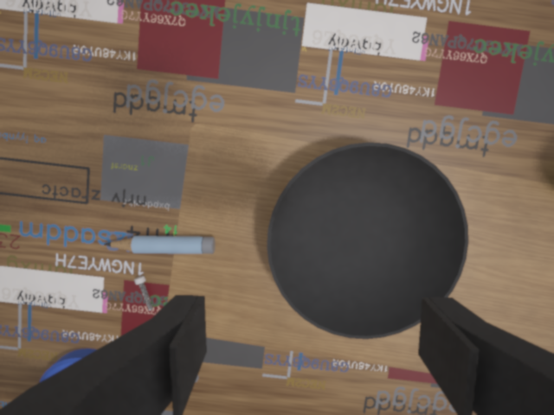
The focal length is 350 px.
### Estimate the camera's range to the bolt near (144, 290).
Its depth is about 34.3 cm.

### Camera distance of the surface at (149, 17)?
Estimated at 31.6 cm.

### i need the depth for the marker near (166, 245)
The depth is 32.7 cm.

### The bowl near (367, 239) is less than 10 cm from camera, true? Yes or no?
No

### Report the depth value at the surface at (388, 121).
It's 32.8 cm away.

